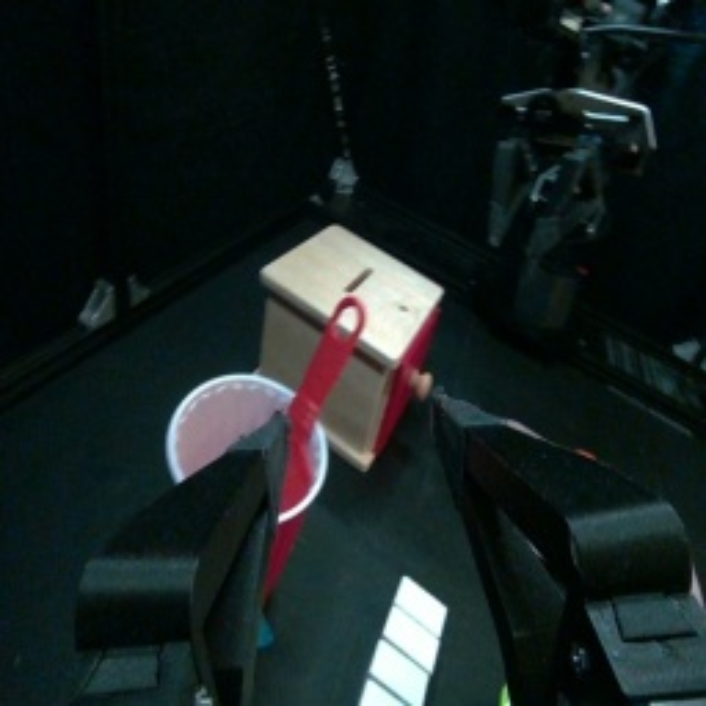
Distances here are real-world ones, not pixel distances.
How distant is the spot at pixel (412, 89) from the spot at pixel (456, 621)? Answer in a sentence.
The distance separating the spot at pixel (456, 621) and the spot at pixel (412, 89) is roughly 77.8 cm.
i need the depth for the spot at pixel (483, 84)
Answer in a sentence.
From the look of it, the spot at pixel (483, 84) is 82.9 cm from the camera.
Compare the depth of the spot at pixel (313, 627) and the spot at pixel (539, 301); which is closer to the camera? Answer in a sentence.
When the spot at pixel (313, 627) and the spot at pixel (539, 301) are compared by distance to the camera, the closer is the spot at pixel (313, 627).
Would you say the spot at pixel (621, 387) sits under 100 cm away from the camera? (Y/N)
Y
